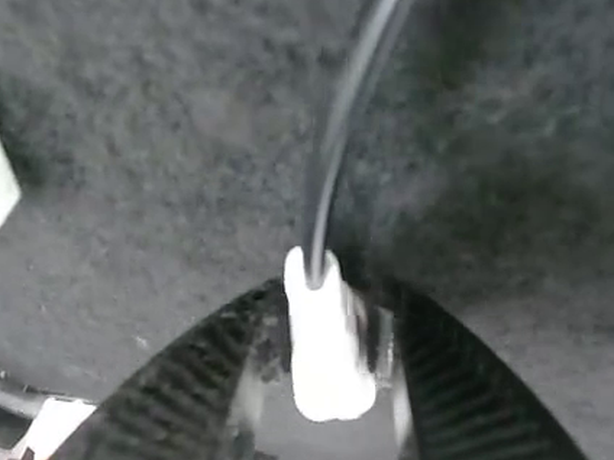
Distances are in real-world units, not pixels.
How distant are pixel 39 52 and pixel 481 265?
7.3 centimetres

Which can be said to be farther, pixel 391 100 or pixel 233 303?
pixel 233 303

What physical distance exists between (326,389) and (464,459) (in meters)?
0.037

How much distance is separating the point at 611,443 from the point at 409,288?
7.0 cm

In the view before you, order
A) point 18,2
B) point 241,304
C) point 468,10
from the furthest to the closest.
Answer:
point 241,304 → point 18,2 → point 468,10

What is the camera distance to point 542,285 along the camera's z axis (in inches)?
4.06

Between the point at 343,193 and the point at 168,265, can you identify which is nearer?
the point at 343,193

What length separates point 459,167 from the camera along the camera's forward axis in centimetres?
8.7

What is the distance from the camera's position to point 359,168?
0.093 meters

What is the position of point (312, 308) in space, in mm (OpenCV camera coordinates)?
(1, 14, 112)

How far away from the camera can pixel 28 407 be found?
272 mm

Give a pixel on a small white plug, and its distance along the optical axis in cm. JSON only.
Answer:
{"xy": [326, 359], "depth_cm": 11.6}

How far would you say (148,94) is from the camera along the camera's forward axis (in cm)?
9.5

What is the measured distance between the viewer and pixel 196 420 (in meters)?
0.095

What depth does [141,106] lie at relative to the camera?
0.321 feet

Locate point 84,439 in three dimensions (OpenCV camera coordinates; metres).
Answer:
(-0.030, 0.029, 0.093)

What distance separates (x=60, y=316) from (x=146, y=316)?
34 millimetres

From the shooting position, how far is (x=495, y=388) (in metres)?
0.097
